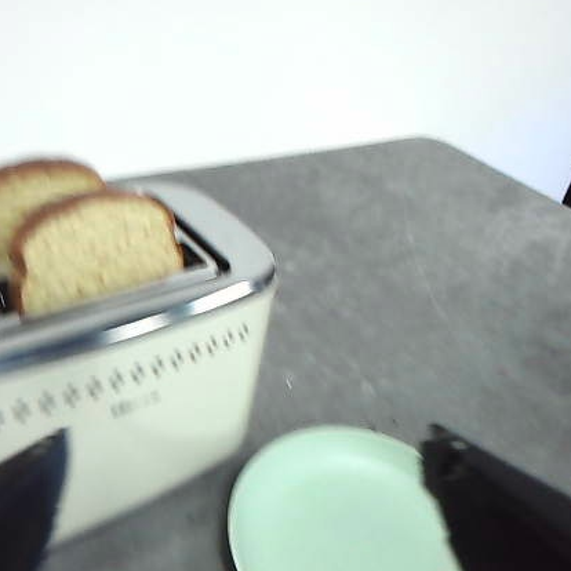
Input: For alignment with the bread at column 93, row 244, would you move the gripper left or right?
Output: left
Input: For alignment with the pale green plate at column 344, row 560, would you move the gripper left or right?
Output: right
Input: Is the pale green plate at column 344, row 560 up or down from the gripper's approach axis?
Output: Move down.
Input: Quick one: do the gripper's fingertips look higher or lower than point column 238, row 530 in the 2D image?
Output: In the 2D image, the gripper's fingertips appear higher than point column 238, row 530.
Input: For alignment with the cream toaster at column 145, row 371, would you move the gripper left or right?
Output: left
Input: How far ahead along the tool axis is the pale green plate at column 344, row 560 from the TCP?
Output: Approximately 244 millimetres.
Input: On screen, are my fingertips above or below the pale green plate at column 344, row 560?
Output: The fingertips appear above the pale green plate at column 344, row 560 in the 2D image.
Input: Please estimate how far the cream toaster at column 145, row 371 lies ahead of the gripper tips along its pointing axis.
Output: I'd say 216 millimetres.
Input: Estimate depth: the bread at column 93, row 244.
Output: Somewhere near 352 millimetres.
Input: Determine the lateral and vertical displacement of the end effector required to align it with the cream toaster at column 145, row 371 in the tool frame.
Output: Move the gripper 60 millimetres to the left and 84 millimetres down.
